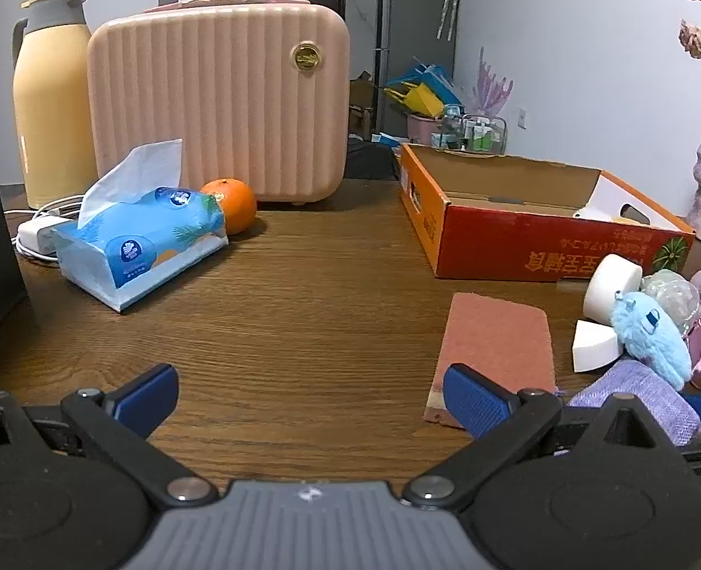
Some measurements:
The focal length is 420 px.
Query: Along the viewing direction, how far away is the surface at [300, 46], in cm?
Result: 38.4 cm
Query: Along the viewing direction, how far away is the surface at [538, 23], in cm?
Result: 148.4 cm
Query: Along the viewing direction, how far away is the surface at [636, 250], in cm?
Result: 36.7 cm
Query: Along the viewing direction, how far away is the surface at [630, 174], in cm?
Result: 105.7 cm
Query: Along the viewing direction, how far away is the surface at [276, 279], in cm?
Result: 35.9 cm
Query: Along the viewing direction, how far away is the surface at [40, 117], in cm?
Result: 39.2 cm
